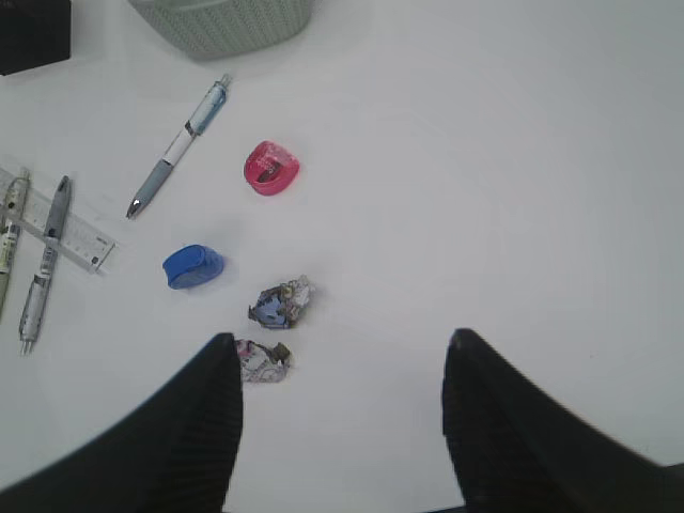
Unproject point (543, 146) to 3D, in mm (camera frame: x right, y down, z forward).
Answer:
(152, -68, 401)

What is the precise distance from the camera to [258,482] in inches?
14.32

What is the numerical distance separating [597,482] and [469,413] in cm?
3.6

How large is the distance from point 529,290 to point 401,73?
20.6 cm

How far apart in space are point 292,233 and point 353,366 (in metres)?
0.113

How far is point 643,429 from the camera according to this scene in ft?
1.098

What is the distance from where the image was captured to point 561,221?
38.2 cm

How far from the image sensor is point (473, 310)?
373 millimetres

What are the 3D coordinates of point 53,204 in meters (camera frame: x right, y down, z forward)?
(-0.244, -0.027, 0.446)

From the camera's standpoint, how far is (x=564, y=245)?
377mm

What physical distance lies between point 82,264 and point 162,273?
0.232 ft

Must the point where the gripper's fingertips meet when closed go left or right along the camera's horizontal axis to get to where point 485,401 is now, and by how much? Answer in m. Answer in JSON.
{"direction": "right", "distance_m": 0.026}

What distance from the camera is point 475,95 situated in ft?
1.392

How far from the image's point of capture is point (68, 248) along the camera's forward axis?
0.439 metres

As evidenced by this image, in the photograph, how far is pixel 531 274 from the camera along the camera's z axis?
0.374m

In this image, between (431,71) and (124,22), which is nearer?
(431,71)

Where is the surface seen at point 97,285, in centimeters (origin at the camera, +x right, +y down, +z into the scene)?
(-19.9, 4.0, 42.7)

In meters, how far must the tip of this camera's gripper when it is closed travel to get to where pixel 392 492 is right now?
0.270

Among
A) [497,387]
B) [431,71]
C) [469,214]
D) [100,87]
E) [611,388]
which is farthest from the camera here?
[100,87]

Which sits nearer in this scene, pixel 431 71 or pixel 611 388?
pixel 611 388

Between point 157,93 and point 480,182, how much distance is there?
29.5 cm

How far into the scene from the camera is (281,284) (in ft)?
1.251

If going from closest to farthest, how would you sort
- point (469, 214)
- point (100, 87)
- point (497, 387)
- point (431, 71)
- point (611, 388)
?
point (497, 387) → point (611, 388) → point (469, 214) → point (431, 71) → point (100, 87)

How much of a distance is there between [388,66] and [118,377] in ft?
1.083

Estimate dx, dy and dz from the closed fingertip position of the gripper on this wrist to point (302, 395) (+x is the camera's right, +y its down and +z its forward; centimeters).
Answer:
(-2.8, 8.9, 25.4)

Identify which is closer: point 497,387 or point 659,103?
point 497,387

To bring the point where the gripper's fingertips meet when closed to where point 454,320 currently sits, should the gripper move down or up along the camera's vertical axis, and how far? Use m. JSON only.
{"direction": "down", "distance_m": 0.034}
